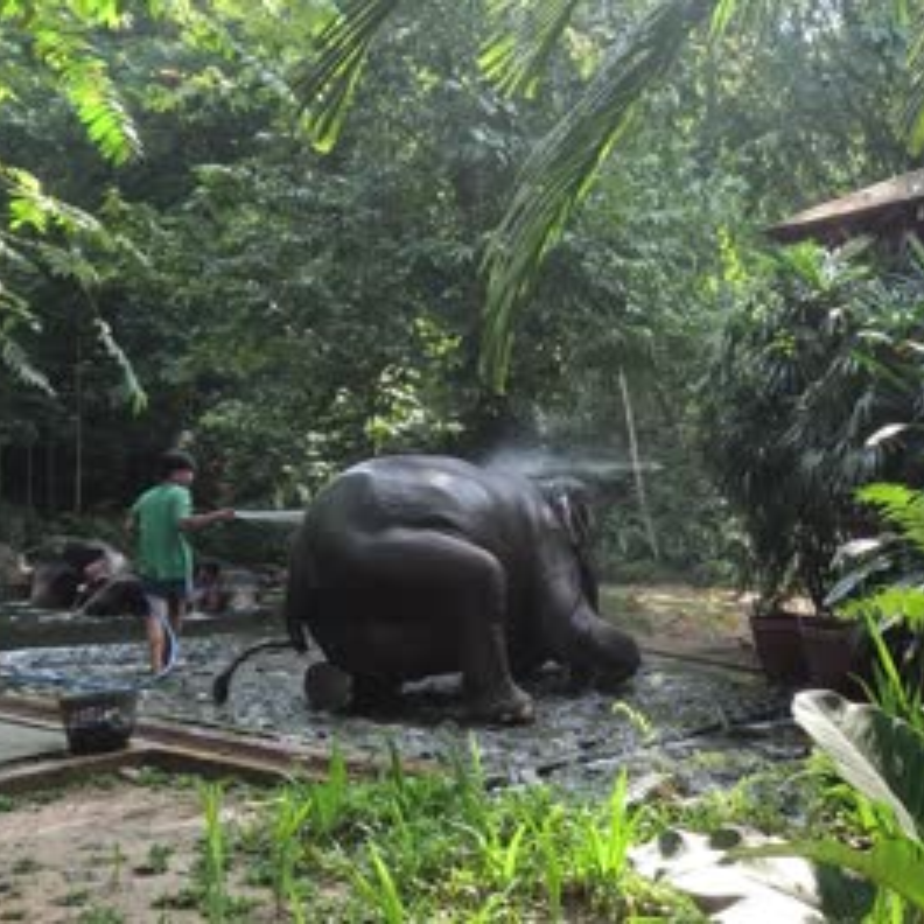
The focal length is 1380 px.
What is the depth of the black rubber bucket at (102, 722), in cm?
613.7
